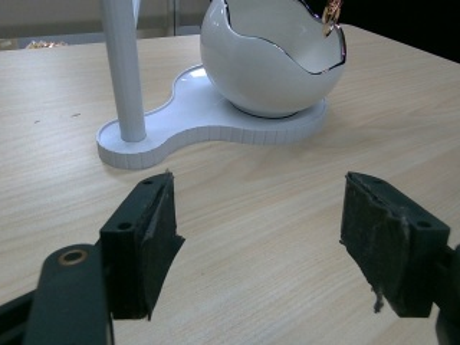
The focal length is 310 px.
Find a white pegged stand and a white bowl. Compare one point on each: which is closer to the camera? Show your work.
White pegged stand: pixel (199, 118), depth ~ 28.7 cm
White bowl: pixel (272, 61), depth ~ 23.7 cm
Compare the depths: 23.7 < 28.7
Answer: white bowl
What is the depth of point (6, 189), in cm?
21.3
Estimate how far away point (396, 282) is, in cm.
7.4
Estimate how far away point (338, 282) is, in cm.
18.2
